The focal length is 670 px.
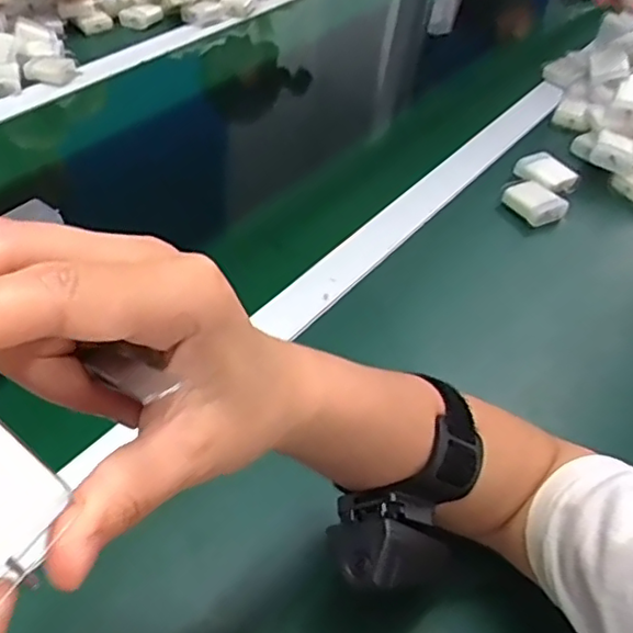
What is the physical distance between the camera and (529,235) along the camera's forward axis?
0.683m

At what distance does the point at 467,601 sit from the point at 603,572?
3.78 inches

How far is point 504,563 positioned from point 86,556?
28.9 cm

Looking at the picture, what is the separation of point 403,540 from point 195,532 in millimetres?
140

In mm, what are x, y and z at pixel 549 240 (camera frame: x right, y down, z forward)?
(222, -70, 677)

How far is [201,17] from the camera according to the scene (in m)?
0.958

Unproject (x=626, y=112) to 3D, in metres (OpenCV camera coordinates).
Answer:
(0.331, -0.215, 0.779)

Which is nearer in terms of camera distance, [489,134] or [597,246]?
[597,246]

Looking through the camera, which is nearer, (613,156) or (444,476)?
(444,476)

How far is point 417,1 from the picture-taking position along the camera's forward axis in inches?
57.68

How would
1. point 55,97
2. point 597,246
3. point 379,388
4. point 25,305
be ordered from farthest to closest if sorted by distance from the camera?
1. point 55,97
2. point 597,246
3. point 379,388
4. point 25,305

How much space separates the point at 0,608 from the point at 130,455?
4.9 centimetres

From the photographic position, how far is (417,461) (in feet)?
0.975

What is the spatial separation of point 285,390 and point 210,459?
0.044 meters

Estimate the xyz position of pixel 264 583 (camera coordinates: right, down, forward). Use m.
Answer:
(-0.030, 0.154, 0.369)

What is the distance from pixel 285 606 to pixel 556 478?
162mm

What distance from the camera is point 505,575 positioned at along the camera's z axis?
0.370 metres

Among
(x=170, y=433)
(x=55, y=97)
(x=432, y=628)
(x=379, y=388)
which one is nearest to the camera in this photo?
(x=170, y=433)

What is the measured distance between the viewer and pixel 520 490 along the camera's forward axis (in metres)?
0.361

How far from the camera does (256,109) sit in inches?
73.98

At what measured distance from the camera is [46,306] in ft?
0.488

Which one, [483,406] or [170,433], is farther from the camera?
[483,406]

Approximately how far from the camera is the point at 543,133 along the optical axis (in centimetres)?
80.7
